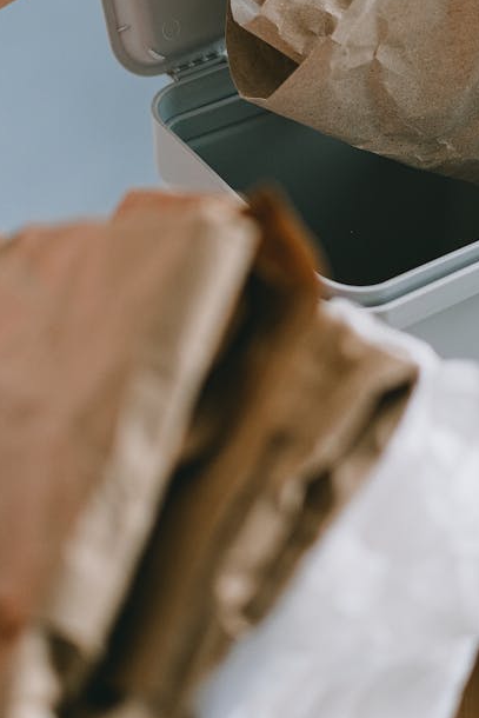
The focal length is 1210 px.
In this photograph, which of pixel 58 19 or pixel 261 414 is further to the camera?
pixel 58 19

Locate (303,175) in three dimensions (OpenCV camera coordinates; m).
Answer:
(0.05, -0.15, 1.00)

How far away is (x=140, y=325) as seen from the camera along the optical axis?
304 millimetres

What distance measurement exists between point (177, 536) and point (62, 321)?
7 cm

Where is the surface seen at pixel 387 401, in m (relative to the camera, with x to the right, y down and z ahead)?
(0.04, 0.01, 0.34)

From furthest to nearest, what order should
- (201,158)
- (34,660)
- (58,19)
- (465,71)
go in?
(58,19)
(201,158)
(465,71)
(34,660)

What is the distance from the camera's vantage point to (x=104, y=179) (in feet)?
4.86

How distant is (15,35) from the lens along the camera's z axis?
4.19ft

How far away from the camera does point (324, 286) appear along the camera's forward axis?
0.73 m

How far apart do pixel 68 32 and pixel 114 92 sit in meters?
0.11

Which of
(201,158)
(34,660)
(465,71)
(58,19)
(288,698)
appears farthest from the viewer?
(58,19)

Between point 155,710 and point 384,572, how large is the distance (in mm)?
77

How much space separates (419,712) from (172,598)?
0.33ft

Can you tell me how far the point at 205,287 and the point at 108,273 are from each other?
37mm

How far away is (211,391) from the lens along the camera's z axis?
339mm

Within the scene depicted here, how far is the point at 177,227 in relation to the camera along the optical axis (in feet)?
1.02

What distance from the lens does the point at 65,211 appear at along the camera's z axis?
4.92ft

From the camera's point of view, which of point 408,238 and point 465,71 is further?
point 408,238

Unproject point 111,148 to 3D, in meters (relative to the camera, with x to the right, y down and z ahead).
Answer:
(-0.15, -0.25, 1.45)

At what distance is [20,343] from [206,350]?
0.20 ft

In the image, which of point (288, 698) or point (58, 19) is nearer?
point (288, 698)

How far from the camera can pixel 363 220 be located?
103cm

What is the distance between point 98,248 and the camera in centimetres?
33
